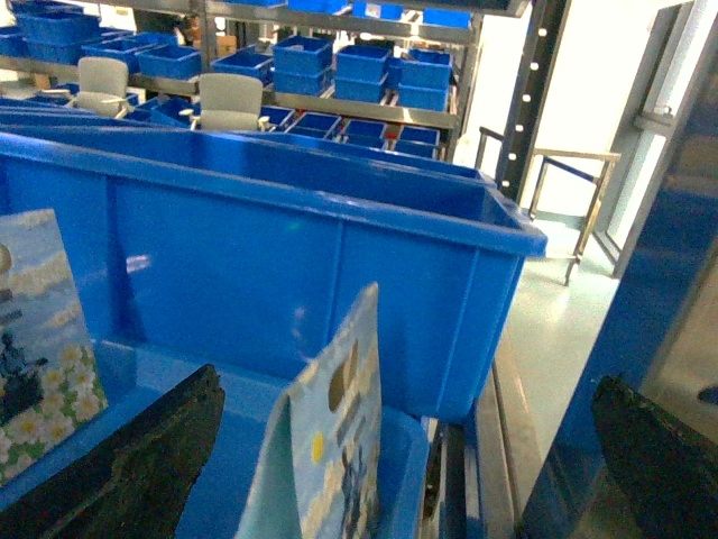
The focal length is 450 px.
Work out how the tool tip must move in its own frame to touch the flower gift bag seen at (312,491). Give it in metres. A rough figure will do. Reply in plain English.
Looks like 0.03 m to the left, 0.08 m down and 0.03 m forward.

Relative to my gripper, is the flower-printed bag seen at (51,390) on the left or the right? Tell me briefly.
Left, that's it.

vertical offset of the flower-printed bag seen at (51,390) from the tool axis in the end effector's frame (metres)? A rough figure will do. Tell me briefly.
0.15 m down in the tool frame.

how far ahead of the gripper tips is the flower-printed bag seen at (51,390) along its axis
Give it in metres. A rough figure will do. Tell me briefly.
0.15 m forward.

